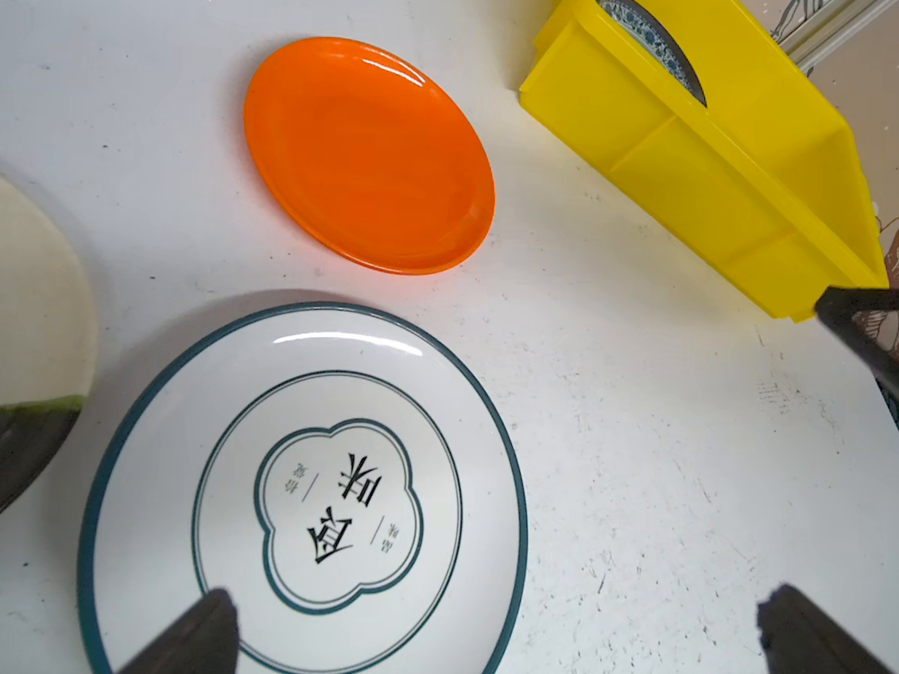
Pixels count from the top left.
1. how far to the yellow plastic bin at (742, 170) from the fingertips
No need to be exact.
0.40m
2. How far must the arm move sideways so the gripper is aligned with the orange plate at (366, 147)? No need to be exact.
0.08m left
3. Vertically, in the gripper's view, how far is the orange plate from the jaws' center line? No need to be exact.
0.02m up
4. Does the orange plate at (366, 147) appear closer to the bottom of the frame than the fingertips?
no
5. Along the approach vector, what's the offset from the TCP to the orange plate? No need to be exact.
0.27m
